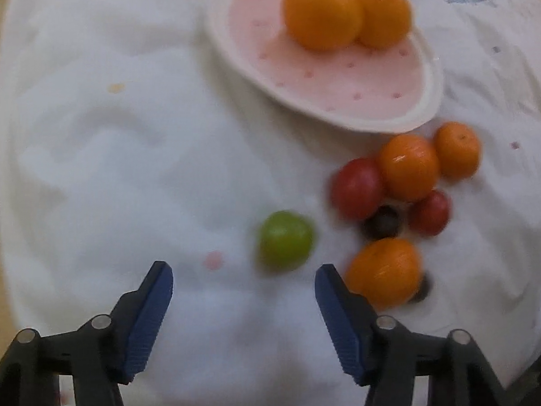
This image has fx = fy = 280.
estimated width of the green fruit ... 3 centimeters
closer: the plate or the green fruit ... the green fruit
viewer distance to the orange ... 12 centimeters
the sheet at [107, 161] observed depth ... 15 centimeters
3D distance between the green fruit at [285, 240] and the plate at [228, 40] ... 13 centimeters
